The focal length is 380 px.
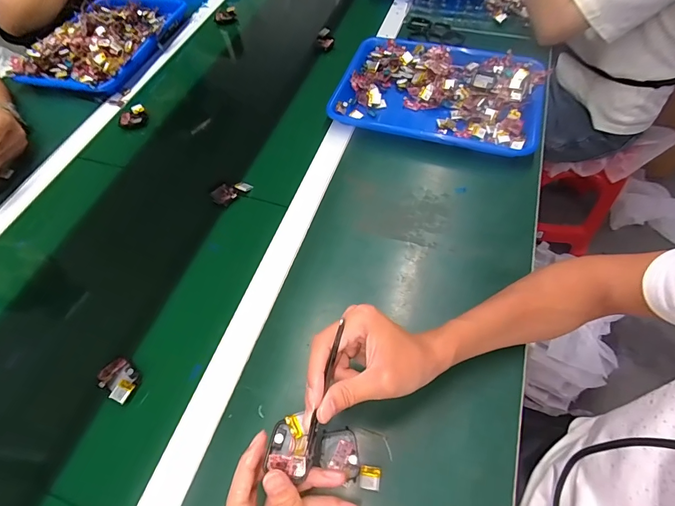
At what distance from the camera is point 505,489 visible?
1.158 ft

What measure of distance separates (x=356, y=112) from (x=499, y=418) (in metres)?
0.494

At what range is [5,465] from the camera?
65.1 cm

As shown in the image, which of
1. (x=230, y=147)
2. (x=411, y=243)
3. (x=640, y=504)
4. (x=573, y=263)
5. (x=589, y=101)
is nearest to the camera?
(x=640, y=504)

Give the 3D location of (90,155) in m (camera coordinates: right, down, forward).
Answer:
(-0.421, -0.167, 0.641)

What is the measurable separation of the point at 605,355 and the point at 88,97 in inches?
49.16

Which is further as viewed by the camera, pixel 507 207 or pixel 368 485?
pixel 507 207

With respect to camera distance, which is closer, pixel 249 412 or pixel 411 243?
pixel 249 412

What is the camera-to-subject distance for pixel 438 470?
36.7 centimetres

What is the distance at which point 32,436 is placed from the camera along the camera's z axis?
2.672 feet

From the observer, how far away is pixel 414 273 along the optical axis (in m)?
0.481

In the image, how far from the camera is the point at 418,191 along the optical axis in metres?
0.553

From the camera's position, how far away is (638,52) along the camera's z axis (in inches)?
29.08

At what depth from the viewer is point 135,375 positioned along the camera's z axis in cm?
43.1

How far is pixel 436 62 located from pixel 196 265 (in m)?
0.533

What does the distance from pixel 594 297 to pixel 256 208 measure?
433mm

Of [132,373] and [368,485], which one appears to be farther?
[132,373]

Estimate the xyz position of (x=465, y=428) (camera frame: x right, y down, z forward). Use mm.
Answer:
(130, 180, 383)

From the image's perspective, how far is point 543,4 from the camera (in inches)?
28.49

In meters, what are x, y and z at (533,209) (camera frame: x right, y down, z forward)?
(0.272, -0.061, 0.523)

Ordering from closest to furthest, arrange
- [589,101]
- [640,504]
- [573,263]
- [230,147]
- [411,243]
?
[640,504]
[573,263]
[411,243]
[589,101]
[230,147]

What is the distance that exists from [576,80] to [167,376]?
1.026 m

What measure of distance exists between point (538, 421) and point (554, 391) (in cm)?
51.4
